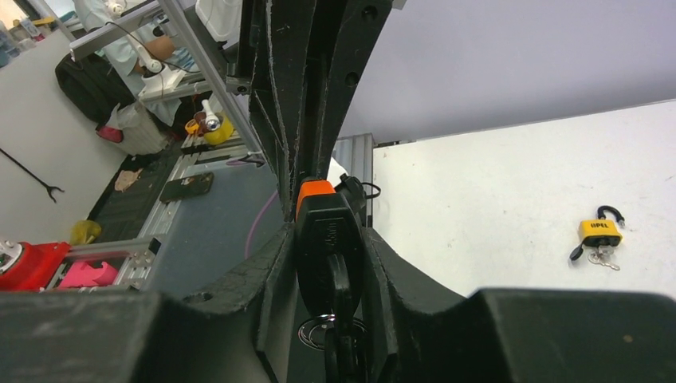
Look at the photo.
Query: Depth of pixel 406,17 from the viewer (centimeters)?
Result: Approximately 64.6 centimeters.
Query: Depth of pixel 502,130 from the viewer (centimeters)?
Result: Approximately 75.8 centimeters.
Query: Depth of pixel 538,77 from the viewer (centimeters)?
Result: Approximately 71.4 centimeters.
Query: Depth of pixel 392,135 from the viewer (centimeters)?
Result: Approximately 85.8 centimeters.
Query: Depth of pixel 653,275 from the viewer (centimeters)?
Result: Approximately 48.9 centimeters.
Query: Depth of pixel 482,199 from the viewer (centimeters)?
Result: Approximately 65.3 centimeters.
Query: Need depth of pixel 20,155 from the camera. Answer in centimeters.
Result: Approximately 195.9 centimeters.
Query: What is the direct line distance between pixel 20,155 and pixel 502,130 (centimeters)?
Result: Approximately 248.4 centimeters.
